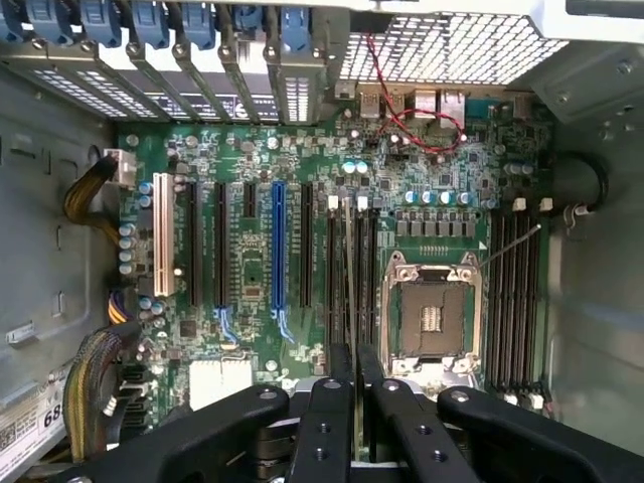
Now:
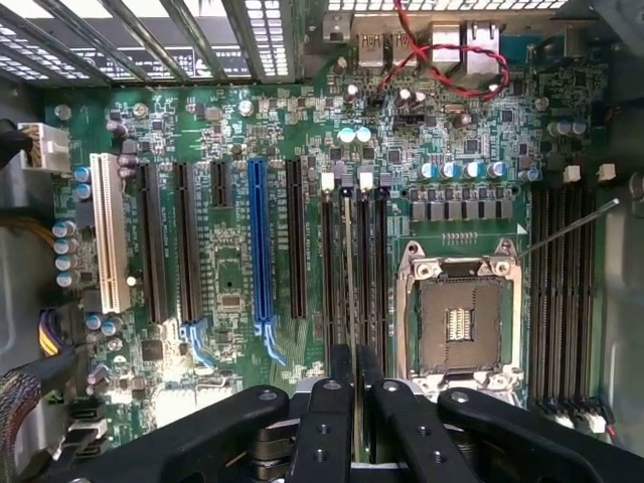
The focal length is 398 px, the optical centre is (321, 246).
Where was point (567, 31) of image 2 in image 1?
[515, 99]
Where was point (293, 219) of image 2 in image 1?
[305, 230]
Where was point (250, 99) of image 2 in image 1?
[275, 136]
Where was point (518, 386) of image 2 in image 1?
[477, 370]
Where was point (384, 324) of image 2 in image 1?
[372, 315]
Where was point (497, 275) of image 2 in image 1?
[462, 280]
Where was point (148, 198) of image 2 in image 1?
[194, 209]
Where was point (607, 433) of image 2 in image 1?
[544, 409]
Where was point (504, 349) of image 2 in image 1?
[467, 340]
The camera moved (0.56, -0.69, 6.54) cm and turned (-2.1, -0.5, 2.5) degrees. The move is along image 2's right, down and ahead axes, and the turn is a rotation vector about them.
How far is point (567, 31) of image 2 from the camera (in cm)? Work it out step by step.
In image 1: (515, 99)
Lens distortion: small
Corrected for the turn = (515, 99) rotated by (2.1, 0.5, -2.5) degrees = (515, 73)
Parallax in x = 515 − 567 = -52 px
Pixels from centre = 515 − 321 = 194 px
Depth = (focal length × move right − pixels from centre × move ahead) ÷ parallax = (398 × 0.56 − 194 × 6.54) ÷ (-52) = (222.88 − 1268.76) ÷ (-52) = -1045.88 ÷ (-52) = 20.1 cm
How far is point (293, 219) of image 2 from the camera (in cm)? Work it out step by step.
In image 1: (305, 230)
Lens distortion: small
Corrected for the turn = (305, 230) rotated by (2.1, 0.5, -2.5) degrees = (307, 216)
Parallax in x = 307 − 293 = 14 px
Pixels from centre = 307 − 321 = -14 px
Depth = (focal length × move right − pixels from centre × move ahead) ÷ parallax = (398 × 0.56 − (-14) × 6.54) ÷ 14 = (222.88 − (-91.56)) ÷ 14 = 314.44 ÷ 14 = 22.5 cm
